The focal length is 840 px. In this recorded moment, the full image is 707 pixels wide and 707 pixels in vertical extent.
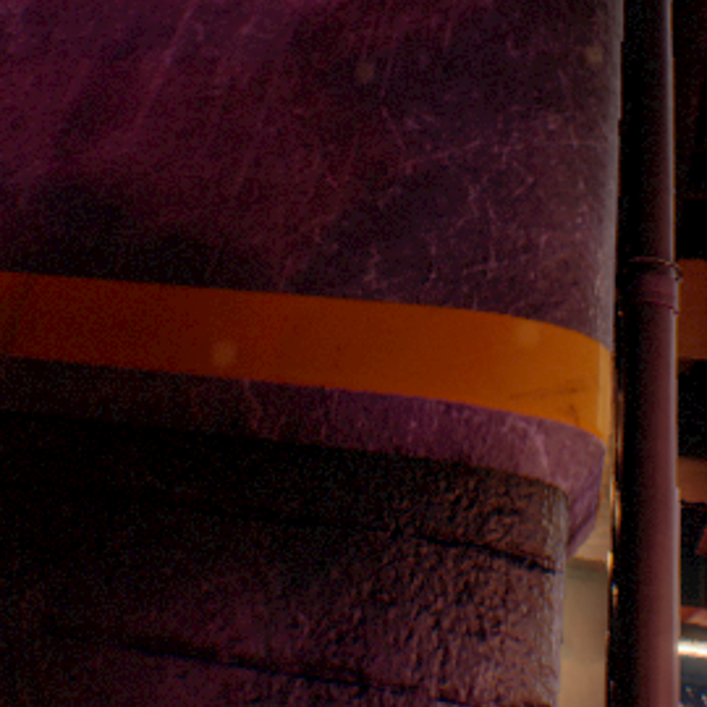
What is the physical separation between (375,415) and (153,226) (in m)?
1.15

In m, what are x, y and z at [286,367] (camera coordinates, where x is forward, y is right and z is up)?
(2.82, -0.21, -0.03)

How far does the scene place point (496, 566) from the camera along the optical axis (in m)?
2.54

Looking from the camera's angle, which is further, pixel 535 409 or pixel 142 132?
pixel 142 132

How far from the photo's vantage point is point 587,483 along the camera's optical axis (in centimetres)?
291

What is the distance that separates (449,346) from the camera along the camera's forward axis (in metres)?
2.74

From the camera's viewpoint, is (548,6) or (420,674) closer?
(420,674)

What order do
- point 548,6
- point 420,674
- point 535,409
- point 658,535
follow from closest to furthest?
point 420,674 < point 535,409 < point 658,535 < point 548,6

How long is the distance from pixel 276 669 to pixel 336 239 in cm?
133

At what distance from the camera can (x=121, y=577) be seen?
8.95ft

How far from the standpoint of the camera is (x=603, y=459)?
2.87 m

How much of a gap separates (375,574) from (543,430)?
65 cm

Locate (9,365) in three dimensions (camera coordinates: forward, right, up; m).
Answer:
(3.07, -1.17, -0.01)

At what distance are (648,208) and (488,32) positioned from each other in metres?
0.99

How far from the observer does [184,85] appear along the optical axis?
3.46 meters

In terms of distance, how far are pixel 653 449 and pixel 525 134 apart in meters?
1.22

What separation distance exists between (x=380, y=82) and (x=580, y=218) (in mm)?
990

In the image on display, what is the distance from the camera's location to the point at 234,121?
3318 mm

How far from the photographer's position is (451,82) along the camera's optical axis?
3182 mm

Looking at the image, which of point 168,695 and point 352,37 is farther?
point 352,37

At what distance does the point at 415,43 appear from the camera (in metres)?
3.31

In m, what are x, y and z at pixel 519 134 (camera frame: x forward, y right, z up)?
(3.04, 0.63, 0.83)

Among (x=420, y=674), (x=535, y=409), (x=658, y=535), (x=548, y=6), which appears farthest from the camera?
(x=548, y=6)
